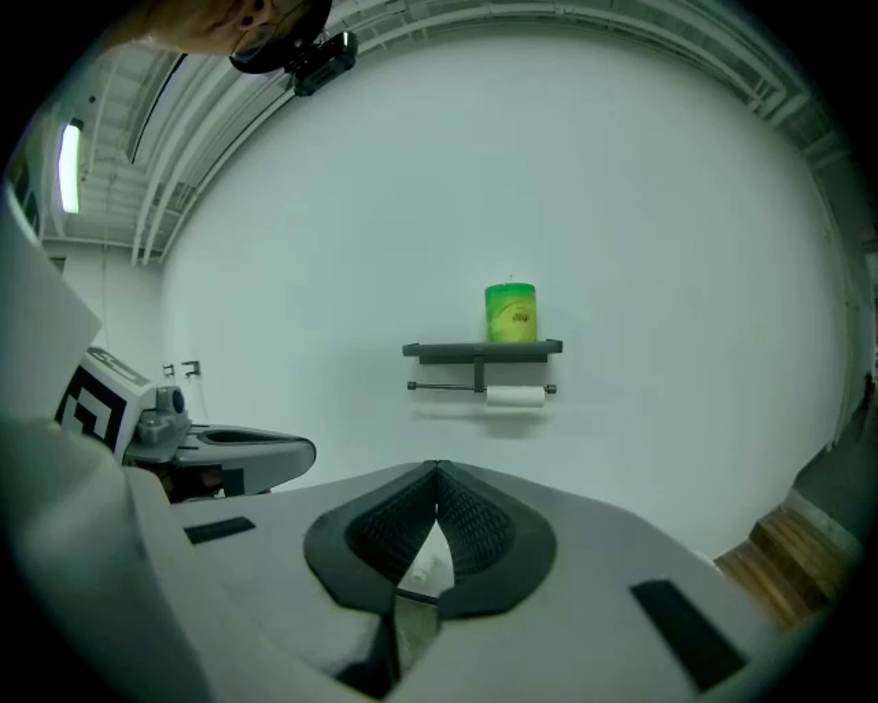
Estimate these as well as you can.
Input: Give me the width of the green roll at pixel [511, 312], please. Measure in millimeters. No need to be exact. Don't use digits.
Output: Ninety-one millimetres
Input: From the camera, how far is the green roll at pixel [511, 312], in millimeters? No need to be exact. Don't use digits.
Output: Three hundred thirty-seven millimetres
